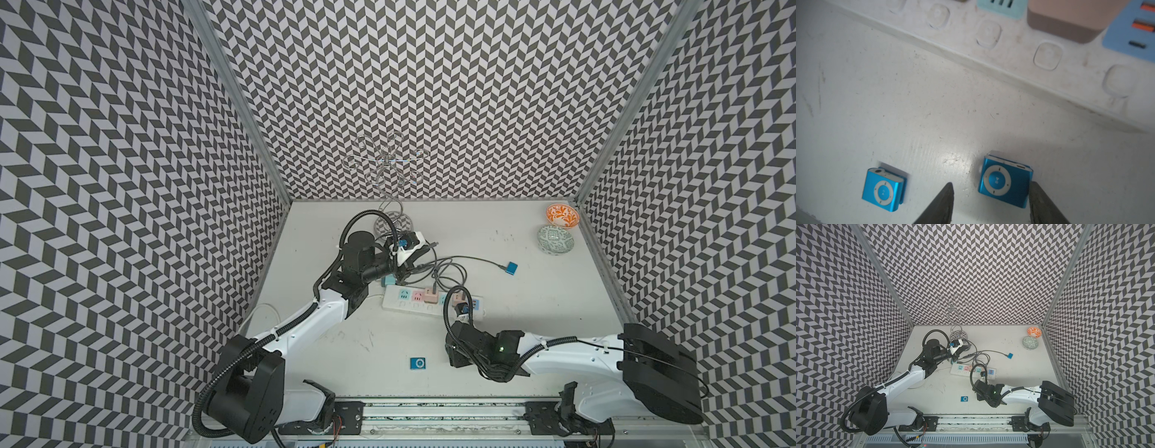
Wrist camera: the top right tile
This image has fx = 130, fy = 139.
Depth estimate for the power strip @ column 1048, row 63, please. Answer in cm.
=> 7.9 centimeters or so.
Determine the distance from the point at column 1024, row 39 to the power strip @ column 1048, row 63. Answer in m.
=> About 0.022 meters, straight-line.
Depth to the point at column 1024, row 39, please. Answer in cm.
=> It's roughly 8.4 centimeters from the lens.
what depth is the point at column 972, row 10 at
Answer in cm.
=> Close to 9.3 centimeters.
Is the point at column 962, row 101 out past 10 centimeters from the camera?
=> yep
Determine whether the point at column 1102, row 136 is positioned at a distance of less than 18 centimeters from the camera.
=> yep
